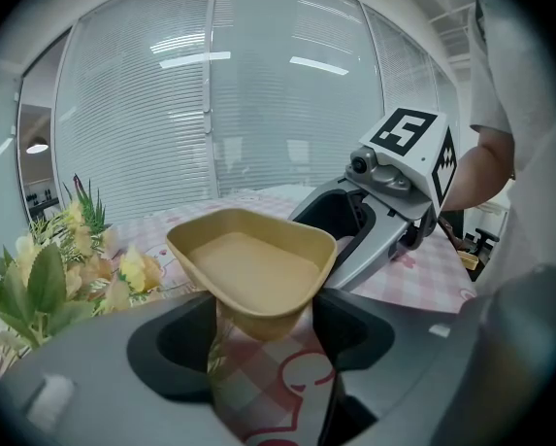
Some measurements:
The spot at pixel <179, 215> and the container near <254, 268> sit about 320 millimeters from each other.
Of the pair the container near <254, 268> and the spot at pixel <179, 215>, the one farther out is the spot at pixel <179, 215>.
From the lens, the spot at pixel <233, 289> is about 111 millimeters away.
From where the picture was taken, the spot at pixel <359, 282> is about 101 millimeters away.
When the spot at pixel <357, 209> and the spot at pixel <288, 266> are compared by distance to the camera, the closer is the spot at pixel <288, 266>.
The distance of the spot at pixel <359, 282> from the spot at pixel <331, 177> is about 833 millimeters.
The spot at pixel <331, 177> sits 828 millimeters from the camera.
Along the camera's viewing axis, the spot at pixel <215, 129> is 568 millimeters out.
